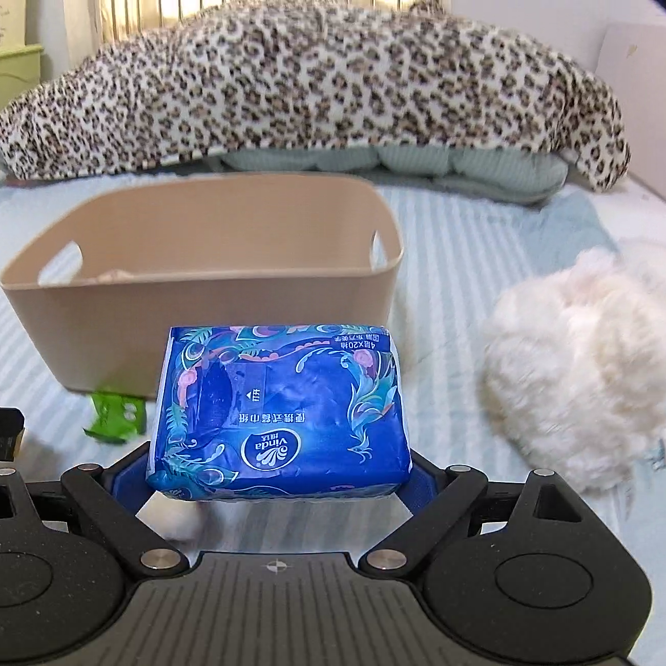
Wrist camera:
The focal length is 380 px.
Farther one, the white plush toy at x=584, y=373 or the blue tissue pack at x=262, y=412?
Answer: The white plush toy
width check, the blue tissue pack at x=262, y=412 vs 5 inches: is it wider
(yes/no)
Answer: No
